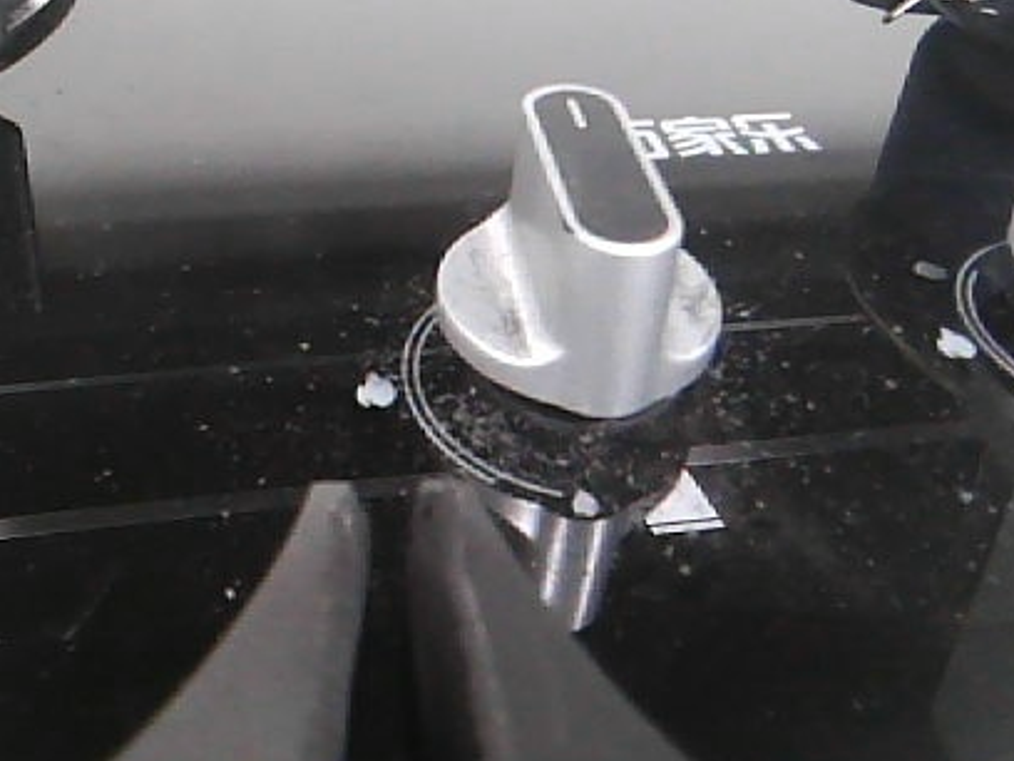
In this image, the depth of the silver knob is roughly 16 cm.
For the silver knob, the width is 4 cm.
